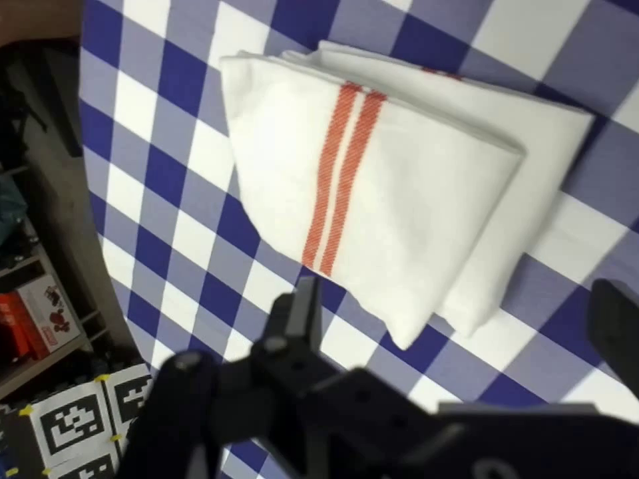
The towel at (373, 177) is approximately 18.0 centimeters in width.
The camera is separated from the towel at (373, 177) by 28.9 centimeters.
